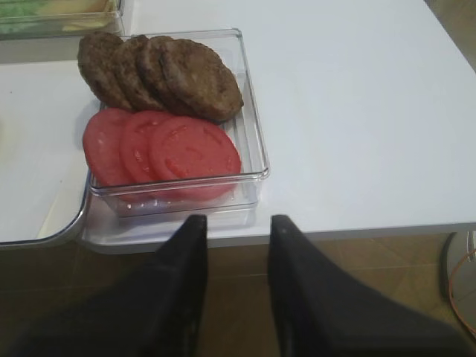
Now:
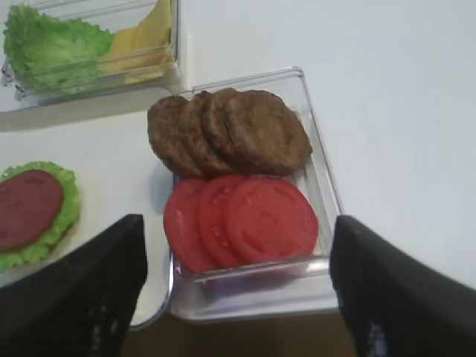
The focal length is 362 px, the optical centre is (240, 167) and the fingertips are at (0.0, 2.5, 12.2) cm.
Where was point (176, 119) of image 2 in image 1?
[110, 52]
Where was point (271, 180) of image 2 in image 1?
[200, 122]
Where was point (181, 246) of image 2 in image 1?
[99, 163]
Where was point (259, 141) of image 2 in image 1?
[192, 82]
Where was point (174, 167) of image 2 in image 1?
[102, 95]
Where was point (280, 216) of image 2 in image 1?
[206, 153]
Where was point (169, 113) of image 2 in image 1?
[103, 45]
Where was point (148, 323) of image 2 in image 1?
[53, 241]
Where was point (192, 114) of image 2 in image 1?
[127, 50]
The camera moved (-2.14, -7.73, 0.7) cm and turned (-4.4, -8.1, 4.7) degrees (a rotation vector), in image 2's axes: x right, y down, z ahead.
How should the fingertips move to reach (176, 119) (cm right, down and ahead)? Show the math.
Match in image 1: (110, 52)
Lens distortion: small
With the camera's turn undone = (110, 52) rotated by (4.4, 8.1, -4.7) degrees = (153, 35)
Shift in y = 35 - 119 = -84 px
Pixels from centre = 35 - 167 = -132 px
Depth = (focal length * move down - pixels from centre * move ahead) / shift = (362 * (-7.73) - (-132) * 0.7) / (-84) = (-2798.26 - (-92.4)) / (-84) = -2705.86 / (-84) = 32.2 cm
Right of the camera = (x - centre x) * depth / focal length = (176 - 240) * 32.2 / 362 = -5.7 cm
Down from the camera = (y - centre y) * depth / focal length = (119 - 167) * 32.2 / 362 = -4.3 cm
From the fingertips = (right, down, depth) - fingertips = (-5.7, -4.3, 32.2) - (0.0, 2.5, 12.2) = (-5.7, -6.8, 20.0) cm
If I closed now, would that point be between the fingertips? no
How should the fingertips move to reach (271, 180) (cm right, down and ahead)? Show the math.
Match in image 1: (200, 122)
Lens distortion: small
With the camera's turn undone = (200, 122) rotated by (4.4, 8.1, -4.7) degrees = (246, 95)
Shift in y = 95 - 180 = -85 px
Pixels from centre = 95 - 167 = -72 px
Depth = (focal length * move down - pixels from centre * move ahead) / shift = (362 * (-7.73) - (-72) * 0.7) / (-85) = (-2798.26 - (-50.4)) / (-85) = -2747.86 / (-85) = 32.3 cm
Right of the camera = (x - centre x) * depth / focal length = (271 - 240) * 32.3 / 362 = 2.8 cm
Down from the camera = (y - centre y) * depth / focal length = (180 - 167) * 32.3 / 362 = 1.2 cm
From the fingertips = (right, down, depth) - fingertips = (2.8, 1.2, 32.3) - (0.0, 2.5, 12.2) = (2.8, -1.3, 20.1) cm
If I closed now, would that point be between the fingertips? no
